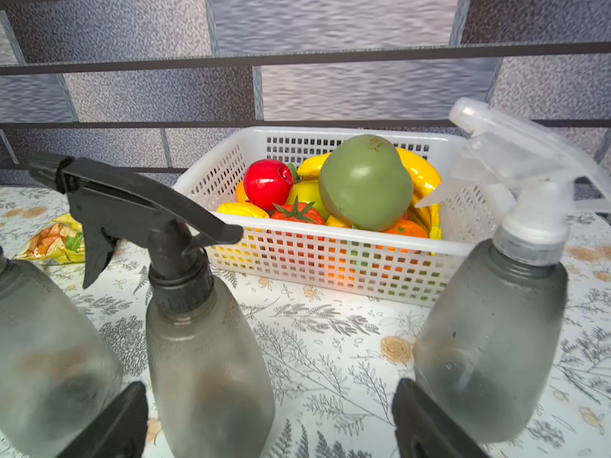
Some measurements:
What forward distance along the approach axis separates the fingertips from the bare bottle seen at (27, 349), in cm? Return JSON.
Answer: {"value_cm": 7.4}
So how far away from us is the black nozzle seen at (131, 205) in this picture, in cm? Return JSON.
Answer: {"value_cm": 12.9}
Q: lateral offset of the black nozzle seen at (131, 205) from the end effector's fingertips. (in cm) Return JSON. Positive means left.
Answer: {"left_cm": 5.9}
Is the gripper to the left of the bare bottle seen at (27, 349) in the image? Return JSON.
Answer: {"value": false}
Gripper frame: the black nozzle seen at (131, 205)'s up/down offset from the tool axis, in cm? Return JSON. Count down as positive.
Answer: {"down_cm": -3.7}
